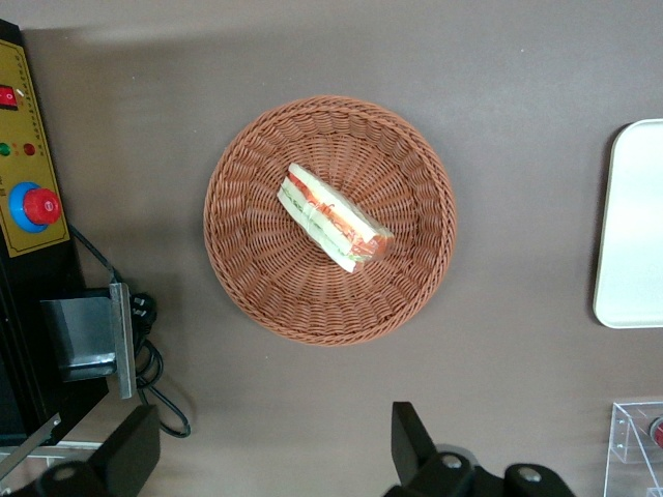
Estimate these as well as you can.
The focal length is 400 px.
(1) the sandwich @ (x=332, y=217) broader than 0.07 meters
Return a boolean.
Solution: false
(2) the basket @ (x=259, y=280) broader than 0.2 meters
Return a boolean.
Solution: true
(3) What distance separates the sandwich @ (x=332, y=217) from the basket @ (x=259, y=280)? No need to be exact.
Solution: 6 inches
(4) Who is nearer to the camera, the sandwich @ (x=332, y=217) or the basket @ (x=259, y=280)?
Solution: the sandwich
